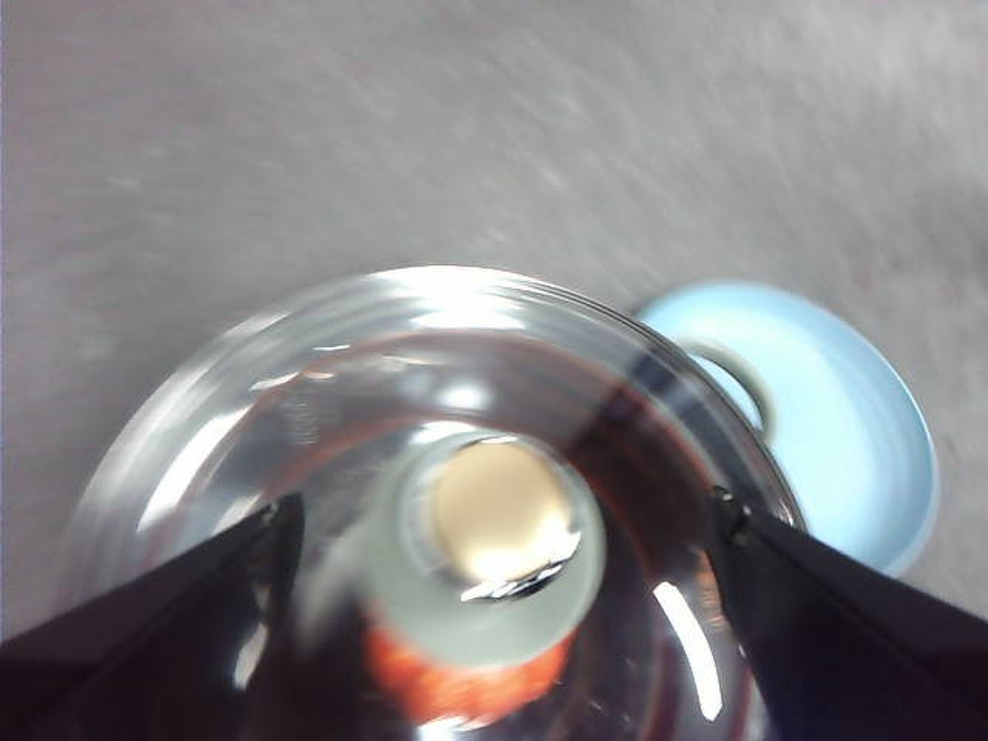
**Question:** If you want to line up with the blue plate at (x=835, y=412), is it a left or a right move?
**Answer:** Right, no doubt.

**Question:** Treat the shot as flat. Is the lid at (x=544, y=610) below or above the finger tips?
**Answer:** The lid at (x=544, y=610) appears below the finger tips in the shot.

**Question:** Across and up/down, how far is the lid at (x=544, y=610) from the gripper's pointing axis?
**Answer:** The alignment correction needed for the lid at (x=544, y=610) in the gripper's own frame is 0.011 m to the right and 0.058 m down.

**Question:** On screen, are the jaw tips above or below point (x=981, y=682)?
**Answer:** In the photo, the jaw tips are above point (x=981, y=682).

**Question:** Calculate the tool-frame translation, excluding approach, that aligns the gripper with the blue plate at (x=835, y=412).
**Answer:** Go 0.211 m to the right and 0.111 m down.

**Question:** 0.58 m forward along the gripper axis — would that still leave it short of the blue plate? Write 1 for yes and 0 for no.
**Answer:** 0

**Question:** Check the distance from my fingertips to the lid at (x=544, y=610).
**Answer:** 0.073 m, roughly.

